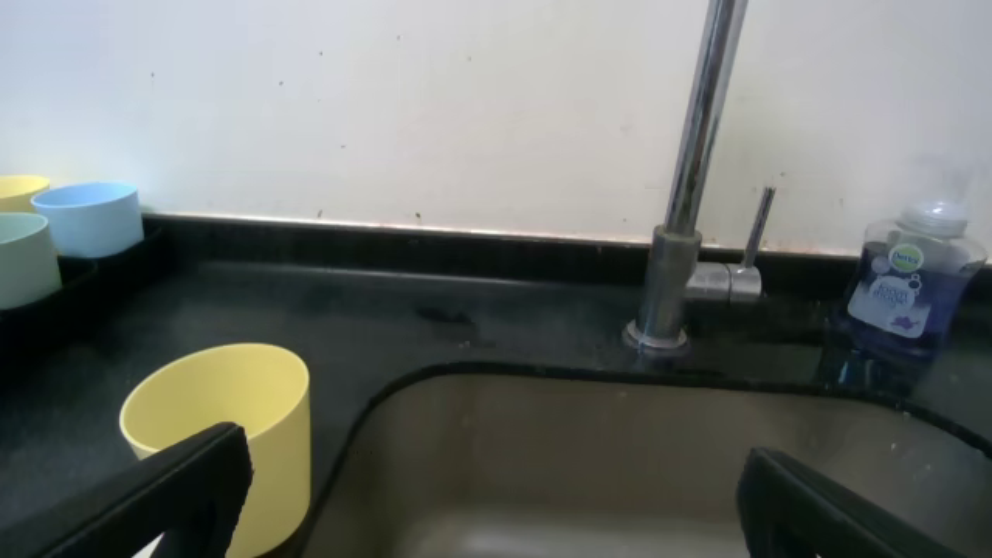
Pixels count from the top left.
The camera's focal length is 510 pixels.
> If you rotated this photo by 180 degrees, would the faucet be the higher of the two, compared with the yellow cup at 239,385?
no
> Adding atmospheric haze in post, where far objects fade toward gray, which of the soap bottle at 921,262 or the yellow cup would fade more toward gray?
the soap bottle
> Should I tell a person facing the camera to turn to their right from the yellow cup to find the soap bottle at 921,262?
no
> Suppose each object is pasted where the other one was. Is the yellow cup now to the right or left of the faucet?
right
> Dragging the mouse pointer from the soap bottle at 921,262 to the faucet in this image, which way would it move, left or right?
left
